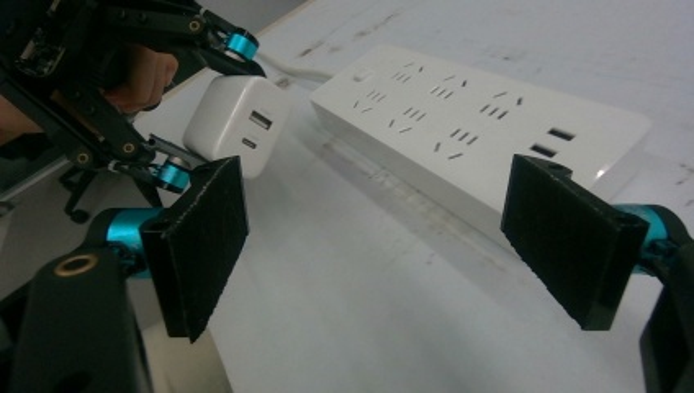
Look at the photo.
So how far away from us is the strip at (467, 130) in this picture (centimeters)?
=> About 20.5cm
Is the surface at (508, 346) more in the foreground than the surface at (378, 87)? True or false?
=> True
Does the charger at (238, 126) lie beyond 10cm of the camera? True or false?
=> True
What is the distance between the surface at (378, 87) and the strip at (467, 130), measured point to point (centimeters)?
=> About 9.0cm
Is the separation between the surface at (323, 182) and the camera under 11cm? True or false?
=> False
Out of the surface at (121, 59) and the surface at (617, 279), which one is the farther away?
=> The surface at (121, 59)
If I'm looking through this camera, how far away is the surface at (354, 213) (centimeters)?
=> About 23.5cm
